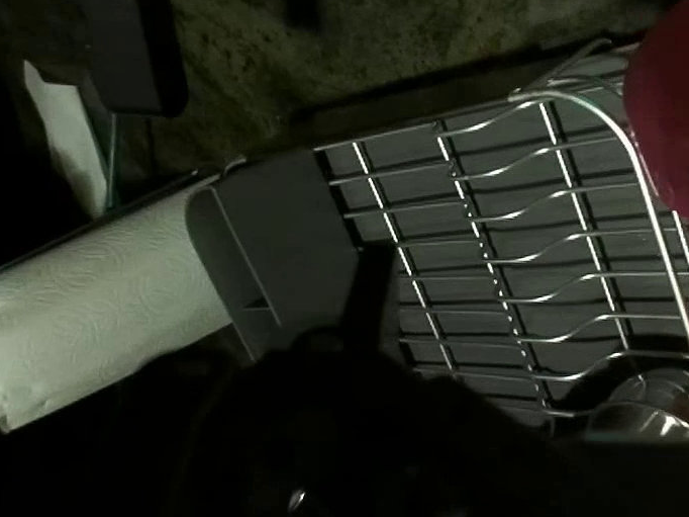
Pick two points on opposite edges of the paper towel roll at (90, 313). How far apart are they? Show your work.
Actual span ≈ 13.7 cm
Endpoints: (59, 244), (121, 379)
Span in pixels = √((121 − 59)² + (379 − 244)²) = 149 px
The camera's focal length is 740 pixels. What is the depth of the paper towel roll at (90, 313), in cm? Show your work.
Depth = focal length × actual span / span in pixels = 740 × 13.7 / 149 = 68.0 cm
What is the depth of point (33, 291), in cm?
63.6
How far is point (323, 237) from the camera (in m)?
0.604
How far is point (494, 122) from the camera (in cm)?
49.8
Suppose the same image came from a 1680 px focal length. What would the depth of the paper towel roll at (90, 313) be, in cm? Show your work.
Depth = focal length × actual span / span in pixels = 1680 × 13.7 / 149 = 154.5 cm
